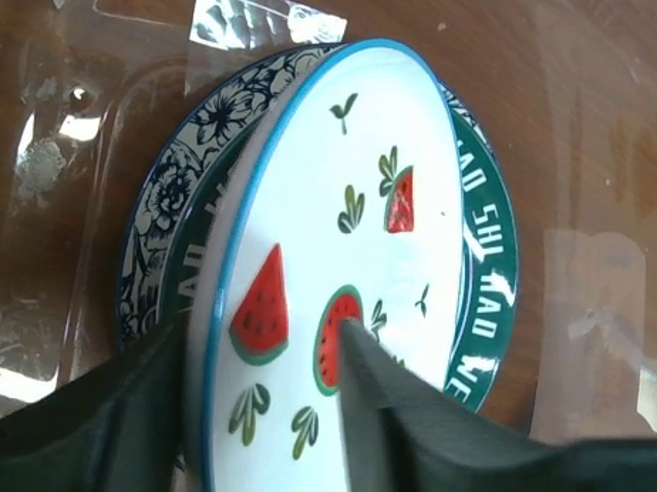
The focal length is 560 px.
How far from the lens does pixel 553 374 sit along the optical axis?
0.308 meters

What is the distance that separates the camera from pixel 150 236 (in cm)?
19.1

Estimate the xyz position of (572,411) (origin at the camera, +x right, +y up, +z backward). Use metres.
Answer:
(0.128, -0.087, -0.299)

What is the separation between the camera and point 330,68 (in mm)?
157

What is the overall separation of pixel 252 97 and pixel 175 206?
5.3 cm

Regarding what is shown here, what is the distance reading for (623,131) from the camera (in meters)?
0.415

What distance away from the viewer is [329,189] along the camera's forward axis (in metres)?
0.170

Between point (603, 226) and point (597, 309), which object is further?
point (603, 226)

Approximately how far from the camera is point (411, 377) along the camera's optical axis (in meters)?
0.102

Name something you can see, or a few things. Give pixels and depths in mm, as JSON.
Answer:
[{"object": "blue floral plate", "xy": [178, 162], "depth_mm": 198}, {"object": "dark lettered plate", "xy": [487, 276], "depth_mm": 295}]

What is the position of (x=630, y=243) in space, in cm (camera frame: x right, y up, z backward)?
(14.4, 0.1, -27.2)

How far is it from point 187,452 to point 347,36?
0.702ft

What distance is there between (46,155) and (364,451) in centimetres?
16.7

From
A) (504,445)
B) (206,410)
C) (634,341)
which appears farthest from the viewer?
(634,341)

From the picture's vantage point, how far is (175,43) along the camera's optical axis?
22.4 centimetres

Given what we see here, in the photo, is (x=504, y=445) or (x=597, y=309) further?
(x=597, y=309)

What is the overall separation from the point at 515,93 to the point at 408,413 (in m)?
0.305

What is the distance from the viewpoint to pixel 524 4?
341 mm
